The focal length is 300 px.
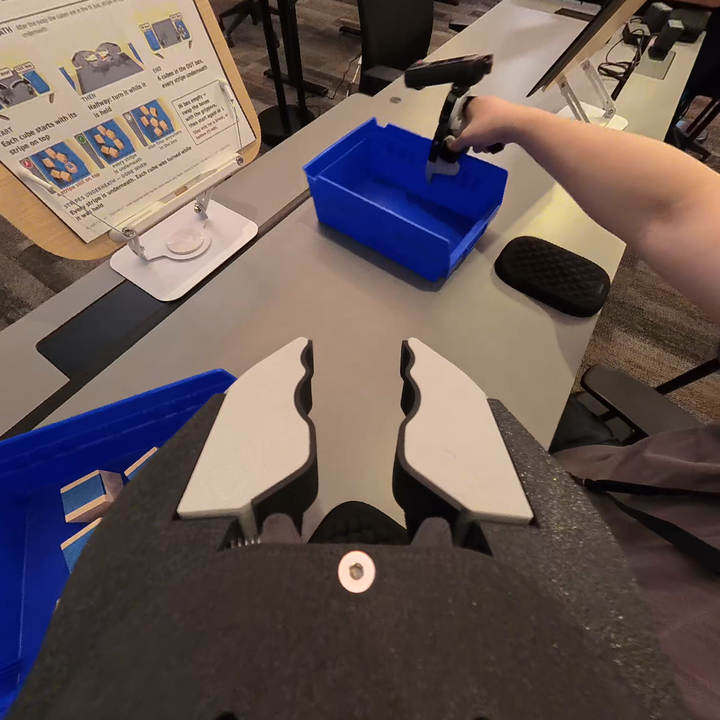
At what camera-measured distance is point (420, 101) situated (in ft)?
2.865

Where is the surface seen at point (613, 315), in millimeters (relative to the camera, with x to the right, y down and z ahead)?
(1164, -206, 1386)

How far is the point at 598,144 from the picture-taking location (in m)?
0.371

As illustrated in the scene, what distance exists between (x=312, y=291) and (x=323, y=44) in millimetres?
3418

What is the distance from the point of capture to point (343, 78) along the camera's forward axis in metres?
2.373

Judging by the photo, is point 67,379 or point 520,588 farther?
point 67,379

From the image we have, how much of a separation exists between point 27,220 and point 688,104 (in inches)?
102.88

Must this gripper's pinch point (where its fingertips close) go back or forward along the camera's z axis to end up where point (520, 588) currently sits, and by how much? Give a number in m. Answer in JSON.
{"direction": "back", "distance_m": 0.096}

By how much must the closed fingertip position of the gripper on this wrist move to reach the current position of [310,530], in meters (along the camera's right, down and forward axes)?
(-0.057, 0.206, 0.208)

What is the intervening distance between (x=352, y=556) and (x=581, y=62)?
1.236 m

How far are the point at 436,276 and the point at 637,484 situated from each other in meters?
0.381

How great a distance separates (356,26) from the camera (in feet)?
9.242

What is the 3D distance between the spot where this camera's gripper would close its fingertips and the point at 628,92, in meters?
1.397

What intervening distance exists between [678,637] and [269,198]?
0.815 meters

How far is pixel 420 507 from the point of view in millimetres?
71

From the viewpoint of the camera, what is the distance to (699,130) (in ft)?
4.450

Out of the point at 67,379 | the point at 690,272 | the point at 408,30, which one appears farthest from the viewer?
the point at 408,30

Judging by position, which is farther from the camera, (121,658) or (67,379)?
(67,379)

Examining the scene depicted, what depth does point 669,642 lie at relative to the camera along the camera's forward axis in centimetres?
26.1

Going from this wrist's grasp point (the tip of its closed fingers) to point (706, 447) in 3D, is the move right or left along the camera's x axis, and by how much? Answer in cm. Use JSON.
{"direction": "right", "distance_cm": 37.0}

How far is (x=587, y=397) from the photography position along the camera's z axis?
104.2 centimetres

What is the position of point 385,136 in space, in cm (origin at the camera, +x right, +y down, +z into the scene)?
(4.9, -43.3, 58.4)

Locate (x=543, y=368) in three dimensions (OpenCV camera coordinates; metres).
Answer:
(0.278, 0.012, 0.457)

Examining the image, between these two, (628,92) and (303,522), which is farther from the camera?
(628,92)

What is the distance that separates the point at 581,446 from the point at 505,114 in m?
0.536

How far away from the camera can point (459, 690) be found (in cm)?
3.8

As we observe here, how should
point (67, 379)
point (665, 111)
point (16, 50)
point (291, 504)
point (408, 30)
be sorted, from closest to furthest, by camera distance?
point (291, 504), point (16, 50), point (67, 379), point (665, 111), point (408, 30)
